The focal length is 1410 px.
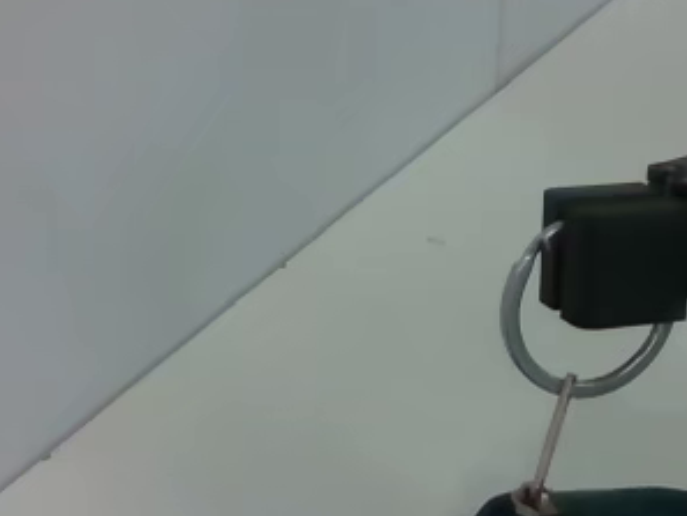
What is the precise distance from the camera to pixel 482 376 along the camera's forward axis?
0.523m

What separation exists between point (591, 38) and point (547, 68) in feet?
0.121

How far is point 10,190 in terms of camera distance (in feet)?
1.384

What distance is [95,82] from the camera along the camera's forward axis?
0.432 m

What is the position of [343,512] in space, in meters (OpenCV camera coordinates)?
(0.000, 0.086, 0.472)

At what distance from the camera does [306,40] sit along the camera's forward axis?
1.681 feet

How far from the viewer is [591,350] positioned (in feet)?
1.750

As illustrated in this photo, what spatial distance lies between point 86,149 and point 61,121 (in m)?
0.017

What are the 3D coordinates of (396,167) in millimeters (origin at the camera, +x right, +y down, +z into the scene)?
(23, -39, 612)

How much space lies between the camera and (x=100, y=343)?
0.490 m

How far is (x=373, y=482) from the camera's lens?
482 millimetres

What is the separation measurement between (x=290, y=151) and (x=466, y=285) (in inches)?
3.55

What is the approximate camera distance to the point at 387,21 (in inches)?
21.70

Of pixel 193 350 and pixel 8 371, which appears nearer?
pixel 8 371

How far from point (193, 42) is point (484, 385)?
165 millimetres

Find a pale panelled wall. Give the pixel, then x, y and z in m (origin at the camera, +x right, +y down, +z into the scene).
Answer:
[116, 63], at (-0.069, -0.059, 0.436)
